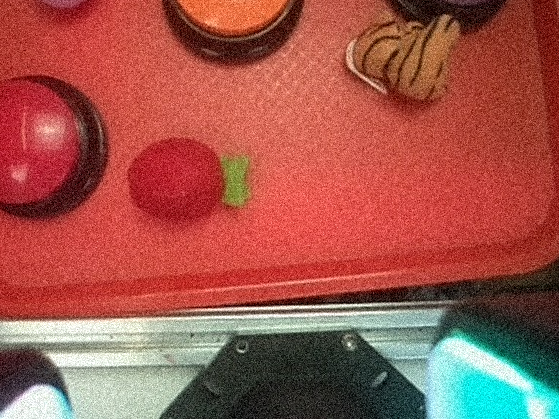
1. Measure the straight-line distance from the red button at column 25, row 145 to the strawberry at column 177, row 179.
8.6 cm
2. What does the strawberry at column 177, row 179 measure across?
4.3 cm
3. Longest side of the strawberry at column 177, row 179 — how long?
6.6 cm
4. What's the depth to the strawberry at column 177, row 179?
26.3 cm
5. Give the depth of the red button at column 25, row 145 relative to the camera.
26.3 cm
